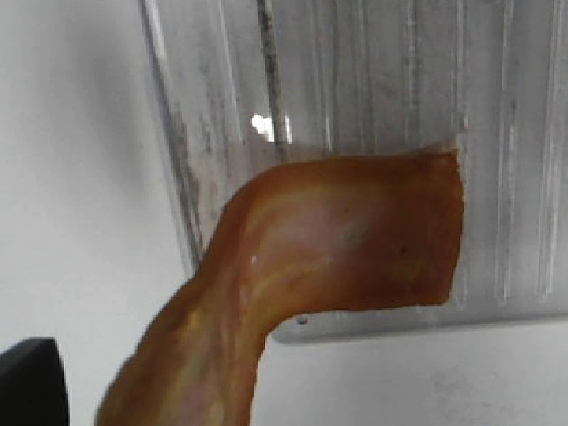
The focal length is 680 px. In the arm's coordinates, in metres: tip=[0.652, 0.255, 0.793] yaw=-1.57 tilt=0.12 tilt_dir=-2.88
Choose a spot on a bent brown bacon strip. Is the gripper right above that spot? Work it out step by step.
Bent brown bacon strip: pixel (346, 233)
Going straight down, the gripper lands at: (314, 233)
Offset right in the image ≈ 0.008 m
Offset up in the image ≈ -0.001 m
Image right, in the arm's axes = (cos(yaw), sin(yaw)) = (cos(-1.57), sin(-1.57)) = (0.001, -1.000)
Image up, in the arm's axes = (-sin(yaw), cos(yaw)) = (1.000, 0.001)
Move = offset right × image right + offset up × image up = 0.008 × (0.001, -1.000) + (-0.001) × (1.000, 0.001) = (-0.001, -0.008) m
Goal = tip + move = (0.652, 0.255) + (-0.001, -0.008) = (0.651, 0.247) m
Distance to move = √((-0.001)² + (-0.008)²) = 0.008 m
Lined up (within 0.02 m)? 0.008 < 0.02, so yes
